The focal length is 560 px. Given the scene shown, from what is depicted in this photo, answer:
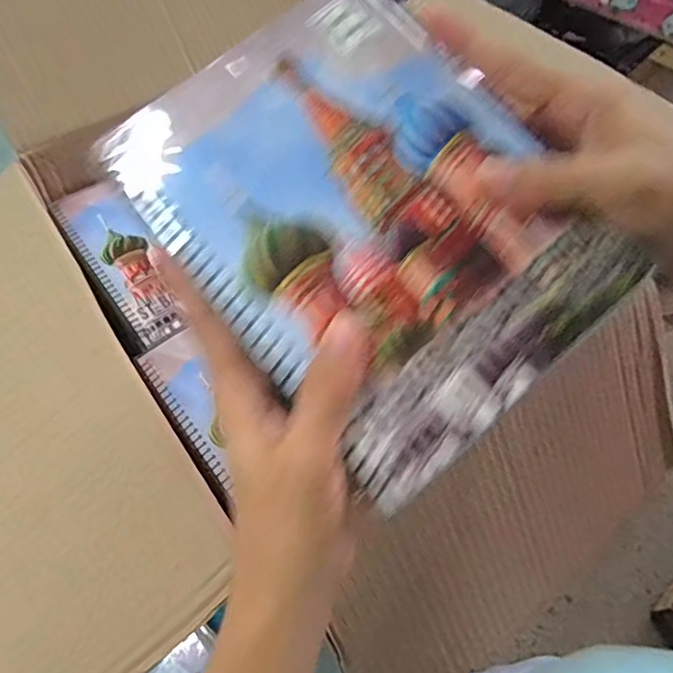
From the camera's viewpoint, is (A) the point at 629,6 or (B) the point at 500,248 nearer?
(B) the point at 500,248

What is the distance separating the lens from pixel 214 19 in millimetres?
549

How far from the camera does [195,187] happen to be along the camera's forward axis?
23.8 centimetres

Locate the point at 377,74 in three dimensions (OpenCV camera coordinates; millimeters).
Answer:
(18, -117, 246)

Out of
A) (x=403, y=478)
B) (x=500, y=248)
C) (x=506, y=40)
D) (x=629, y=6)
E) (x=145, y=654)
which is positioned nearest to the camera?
(x=403, y=478)

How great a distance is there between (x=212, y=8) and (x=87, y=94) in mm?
153

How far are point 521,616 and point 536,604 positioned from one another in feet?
0.214

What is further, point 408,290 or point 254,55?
point 254,55

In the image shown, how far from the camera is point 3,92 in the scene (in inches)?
18.74

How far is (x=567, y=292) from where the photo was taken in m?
0.226

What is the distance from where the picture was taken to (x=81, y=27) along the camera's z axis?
501 millimetres

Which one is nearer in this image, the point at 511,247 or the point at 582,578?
the point at 511,247

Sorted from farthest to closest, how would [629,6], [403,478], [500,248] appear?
[629,6]
[500,248]
[403,478]

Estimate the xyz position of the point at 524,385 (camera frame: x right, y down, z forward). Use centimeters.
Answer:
(7.3, 1.9, 21.7)

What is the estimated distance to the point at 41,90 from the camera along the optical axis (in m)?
0.492

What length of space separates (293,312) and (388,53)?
0.129 m

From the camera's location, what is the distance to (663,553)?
158.6 cm

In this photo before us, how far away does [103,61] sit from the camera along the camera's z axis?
1.690 ft

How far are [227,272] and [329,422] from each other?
74 mm

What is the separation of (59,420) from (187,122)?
8.76 inches

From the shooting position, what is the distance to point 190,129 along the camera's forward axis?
0.245m

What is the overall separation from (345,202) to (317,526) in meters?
0.128

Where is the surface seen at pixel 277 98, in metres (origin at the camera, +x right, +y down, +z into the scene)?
(-0.026, -0.106, 0.245)
